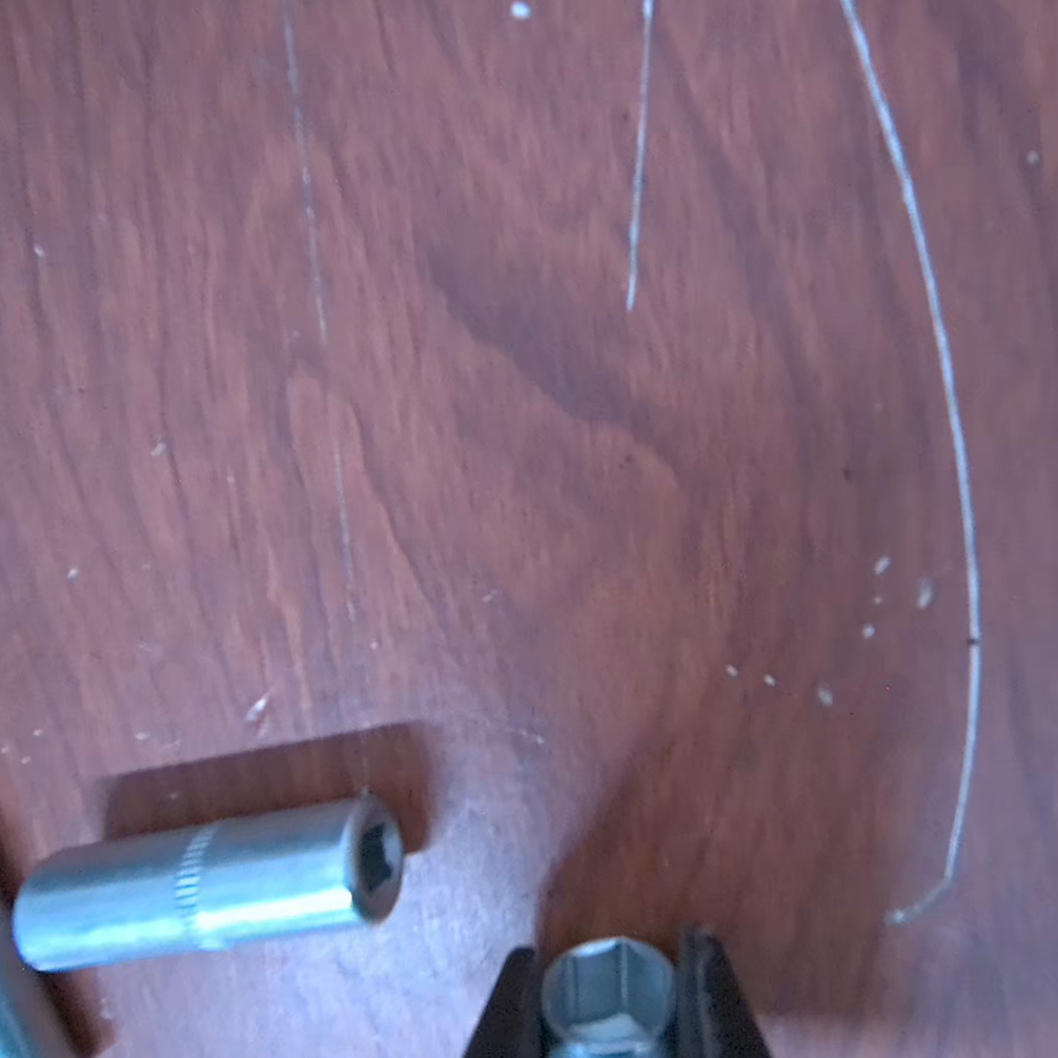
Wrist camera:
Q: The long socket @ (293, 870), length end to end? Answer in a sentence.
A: I make the long socket @ (293, 870) about 5.0 centimetres.
